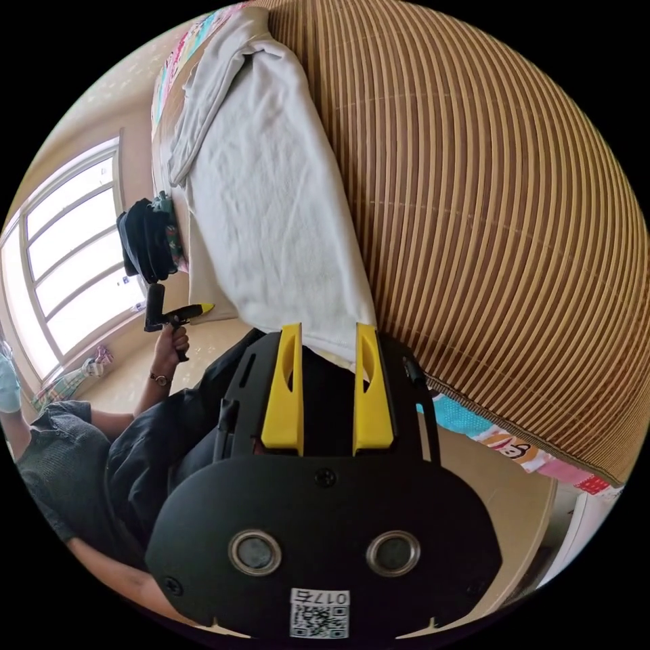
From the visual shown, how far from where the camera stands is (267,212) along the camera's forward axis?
0.19 metres

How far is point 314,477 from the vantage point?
4.4cm

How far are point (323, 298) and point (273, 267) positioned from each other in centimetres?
8.6

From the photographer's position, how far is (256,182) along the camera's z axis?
17.3cm

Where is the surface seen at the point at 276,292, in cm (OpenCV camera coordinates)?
(-6.4, -5.5, 25.3)

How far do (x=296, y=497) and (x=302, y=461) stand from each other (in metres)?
0.01

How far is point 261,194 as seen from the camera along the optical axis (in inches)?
7.05

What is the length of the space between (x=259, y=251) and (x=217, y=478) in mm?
252

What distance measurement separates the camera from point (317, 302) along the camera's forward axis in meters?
0.21

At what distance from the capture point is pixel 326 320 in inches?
8.44

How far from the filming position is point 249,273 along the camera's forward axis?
10.94 inches

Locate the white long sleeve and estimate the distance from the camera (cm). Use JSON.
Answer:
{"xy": [271, 203], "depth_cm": 17.8}

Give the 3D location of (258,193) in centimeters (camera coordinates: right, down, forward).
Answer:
(-7.7, -16.3, 18.1)

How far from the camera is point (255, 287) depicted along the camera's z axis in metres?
0.28
